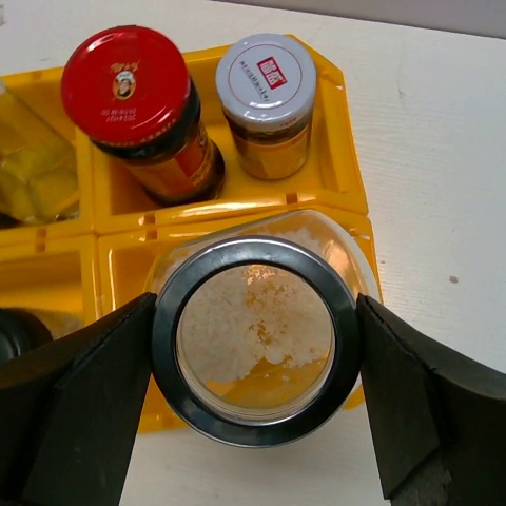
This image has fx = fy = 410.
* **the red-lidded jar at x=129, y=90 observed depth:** 20.5 centimeters
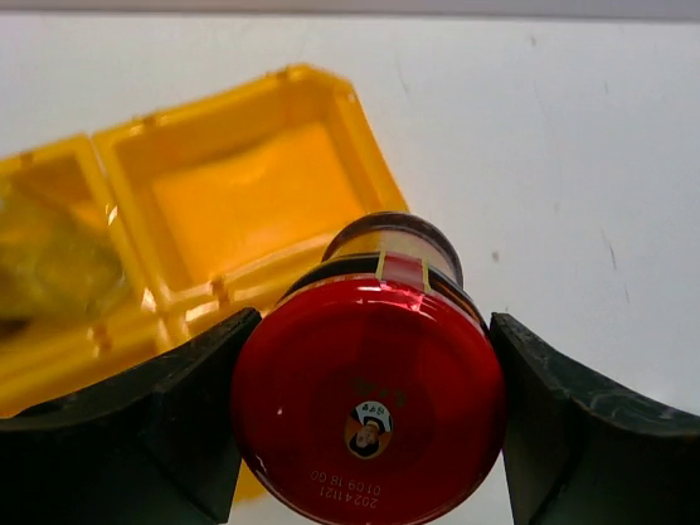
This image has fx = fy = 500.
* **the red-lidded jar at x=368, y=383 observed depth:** 10.6 centimeters
